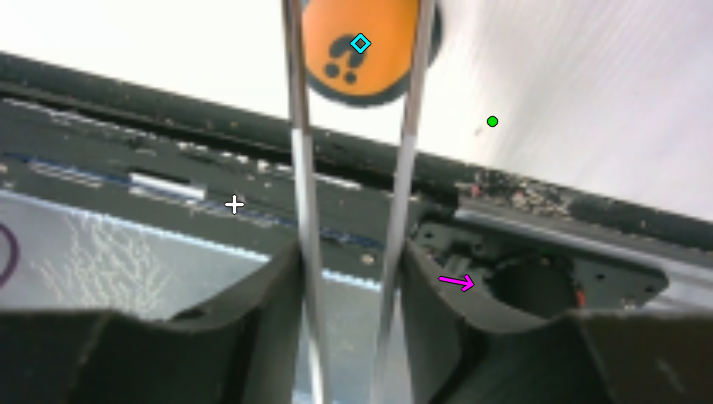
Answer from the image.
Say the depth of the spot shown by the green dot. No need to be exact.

9 inches

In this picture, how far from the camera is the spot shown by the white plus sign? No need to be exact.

13 inches

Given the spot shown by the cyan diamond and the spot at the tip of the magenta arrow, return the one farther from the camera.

the spot at the tip of the magenta arrow

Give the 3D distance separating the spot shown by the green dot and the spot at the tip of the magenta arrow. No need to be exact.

6 inches

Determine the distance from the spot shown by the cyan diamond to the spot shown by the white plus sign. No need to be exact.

7 inches

